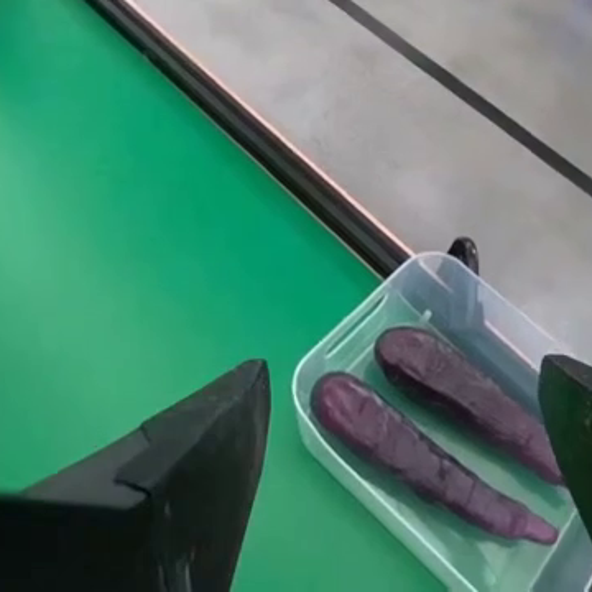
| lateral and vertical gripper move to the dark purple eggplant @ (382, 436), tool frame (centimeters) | 1 right, then 13 down |
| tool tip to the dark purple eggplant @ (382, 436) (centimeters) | 21 |
